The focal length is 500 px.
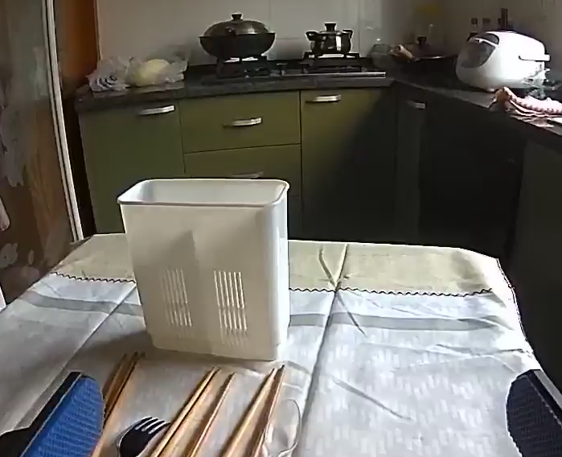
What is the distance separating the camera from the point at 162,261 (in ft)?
1.41

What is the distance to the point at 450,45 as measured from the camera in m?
2.23

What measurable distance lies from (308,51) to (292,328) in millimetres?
1930

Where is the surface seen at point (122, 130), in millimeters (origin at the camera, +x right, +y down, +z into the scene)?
(-621, -384, 1851)

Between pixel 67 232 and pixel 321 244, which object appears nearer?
pixel 321 244

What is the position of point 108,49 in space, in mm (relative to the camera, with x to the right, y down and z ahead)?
(-841, -873, 2206)

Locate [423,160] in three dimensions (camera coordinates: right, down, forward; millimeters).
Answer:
(516, -249, 1742)

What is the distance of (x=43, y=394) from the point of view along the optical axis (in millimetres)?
413

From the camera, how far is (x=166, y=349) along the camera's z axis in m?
0.48

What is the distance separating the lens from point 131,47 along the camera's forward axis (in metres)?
2.22

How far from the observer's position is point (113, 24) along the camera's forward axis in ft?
7.11

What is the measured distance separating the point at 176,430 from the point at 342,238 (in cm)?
184.9

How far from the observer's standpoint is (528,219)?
1.15m

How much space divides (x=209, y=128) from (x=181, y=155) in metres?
0.16

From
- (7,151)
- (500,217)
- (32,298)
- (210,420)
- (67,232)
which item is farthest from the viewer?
(67,232)

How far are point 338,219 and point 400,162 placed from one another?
368 mm

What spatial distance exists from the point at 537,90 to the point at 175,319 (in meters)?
1.52

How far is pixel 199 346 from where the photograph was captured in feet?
1.52

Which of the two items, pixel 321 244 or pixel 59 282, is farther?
pixel 321 244

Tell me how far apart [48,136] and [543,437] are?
172.5 centimetres

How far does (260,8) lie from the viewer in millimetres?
2240

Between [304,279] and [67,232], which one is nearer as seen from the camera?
[304,279]

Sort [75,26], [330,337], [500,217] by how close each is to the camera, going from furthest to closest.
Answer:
[75,26], [500,217], [330,337]
